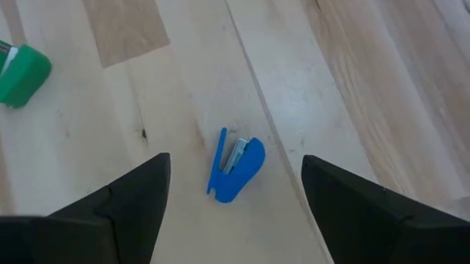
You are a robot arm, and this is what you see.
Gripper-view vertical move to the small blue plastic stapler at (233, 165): Down.
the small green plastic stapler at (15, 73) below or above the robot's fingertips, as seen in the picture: Above.
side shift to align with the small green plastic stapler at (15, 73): Left: 127 millimetres.
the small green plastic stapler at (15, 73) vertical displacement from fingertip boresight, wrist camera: Up: 27 millimetres.
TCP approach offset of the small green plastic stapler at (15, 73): 58 millimetres.
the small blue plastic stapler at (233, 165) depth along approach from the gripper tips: 29 millimetres.
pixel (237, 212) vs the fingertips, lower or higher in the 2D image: Lower.
